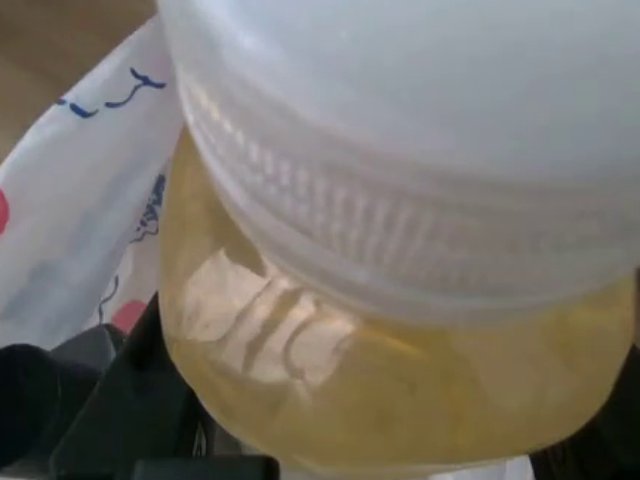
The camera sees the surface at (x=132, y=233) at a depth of 8 in.
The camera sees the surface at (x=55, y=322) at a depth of 8 in.
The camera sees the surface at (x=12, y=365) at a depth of 5 in.
